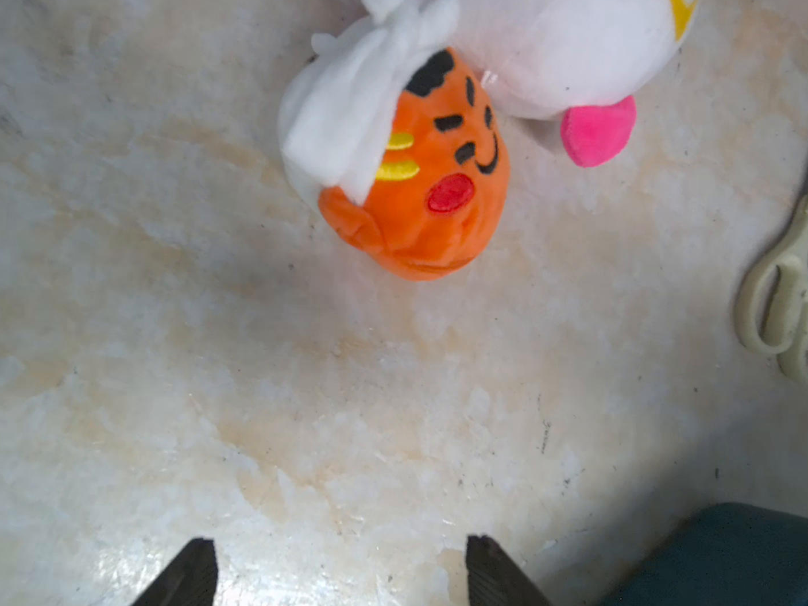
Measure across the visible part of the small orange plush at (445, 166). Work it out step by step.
Real size ≈ 6.9 cm
Opposite edges: (372, 257), (493, 107)
Size in the image = √((493 - 372)² + (257 - 107)²) = 193 px
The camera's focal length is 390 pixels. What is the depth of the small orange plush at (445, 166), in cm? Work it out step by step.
Depth = focal length × real size / size in the image = 390 × 6.9 / 193 = 13.9 cm
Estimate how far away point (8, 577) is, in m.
0.145
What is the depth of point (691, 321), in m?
0.236
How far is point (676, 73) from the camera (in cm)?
23.8
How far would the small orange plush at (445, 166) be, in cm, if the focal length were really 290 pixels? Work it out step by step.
Depth = focal length × real size / size in the image = 290 × 6.9 / 193 = 10.4 cm
